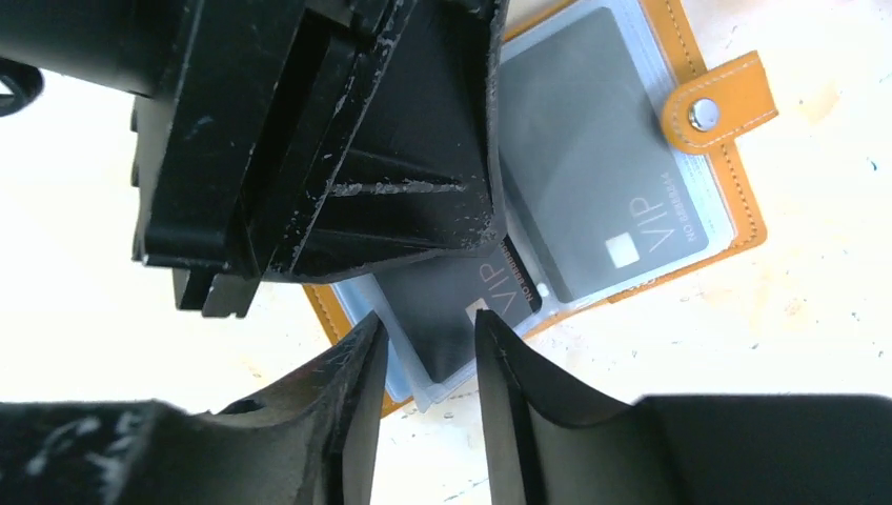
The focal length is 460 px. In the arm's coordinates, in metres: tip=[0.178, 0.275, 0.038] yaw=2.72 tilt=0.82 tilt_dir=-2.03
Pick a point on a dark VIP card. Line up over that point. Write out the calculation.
Dark VIP card: at (463, 305)
Where the gripper would land: (433, 314)
Error right in the picture ≈ 0.010 m
Error up in the picture ≈ 0.002 m
Picture right, in the arm's axes = (cos(yaw), sin(yaw)) = (cos(2.72), sin(2.72)) = (-0.912, 0.409)
Picture up, in the arm's axes = (-sin(yaw), cos(yaw)) = (-0.409, -0.912)
Move = error right · picture right + error up · picture up = 0.010 · (-0.912, 0.409) + 0.002 · (-0.409, -0.912) = (-0.010, 0.002) m
Goal = tip + move = (0.178, 0.275) + (-0.010, 0.002) = (0.168, 0.277) m
Length of the move = √((-0.010)² + 0.002²) = 0.010 m
Already lined up (within 0.02 m)? 0.010 < 0.02, so yes
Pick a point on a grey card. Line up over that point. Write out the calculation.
Grey card: at (600, 158)
Where the gripper would land: (433, 314)
Error right in the picture ≈ 0.054 m
Error up in the picture ≈ 0.053 m
Picture right, in the arm's axes = (cos(yaw), sin(yaw)) = (cos(2.72), sin(2.72)) = (-0.912, 0.409)
Picture up, in the arm's axes = (-sin(yaw), cos(yaw)) = (-0.409, -0.912)
Move = error right · picture right + error up · picture up = 0.054 · (-0.912, 0.409) + 0.053 · (-0.409, -0.912) = (-0.071, -0.026) m
Goal = tip + move = (0.178, 0.275) + (-0.071, -0.026) = (0.107, 0.249) m
Length of the move = √((-0.071)² + (-0.026)²) = 0.076 m
Already lined up (within 0.02 m)? 0.076 ≥ 0.02, so no
